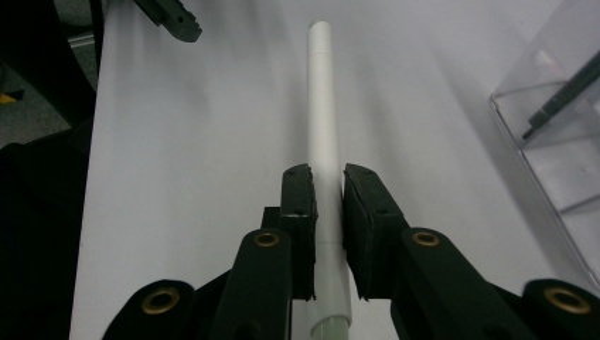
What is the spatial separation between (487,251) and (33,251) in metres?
0.311

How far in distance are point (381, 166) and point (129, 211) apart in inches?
6.03

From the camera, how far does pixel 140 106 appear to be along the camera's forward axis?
217 millimetres

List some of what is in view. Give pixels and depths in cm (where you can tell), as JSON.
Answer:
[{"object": "clear box", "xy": [559, 140]}, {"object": "pen", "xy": [320, 92], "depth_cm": 11.8}]

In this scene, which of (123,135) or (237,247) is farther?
(123,135)

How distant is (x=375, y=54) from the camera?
0.737 feet

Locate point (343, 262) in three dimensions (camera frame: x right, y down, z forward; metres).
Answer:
(0.012, 0.025, 0.084)

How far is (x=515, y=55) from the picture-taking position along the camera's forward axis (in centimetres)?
21.6

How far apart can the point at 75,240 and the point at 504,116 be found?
0.330 metres

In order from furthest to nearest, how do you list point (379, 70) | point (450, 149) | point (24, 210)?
point (24, 210) → point (379, 70) → point (450, 149)

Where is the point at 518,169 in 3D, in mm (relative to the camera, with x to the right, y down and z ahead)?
(129, 0, 180)

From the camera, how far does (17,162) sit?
29.1 cm

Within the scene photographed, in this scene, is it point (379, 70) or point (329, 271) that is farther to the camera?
point (379, 70)

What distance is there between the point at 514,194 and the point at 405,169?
0.061m

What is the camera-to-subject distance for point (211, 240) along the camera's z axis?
17.2cm

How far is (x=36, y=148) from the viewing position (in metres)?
0.315

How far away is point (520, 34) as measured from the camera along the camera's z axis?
8.82 inches

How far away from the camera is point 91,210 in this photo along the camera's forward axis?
18.4 cm
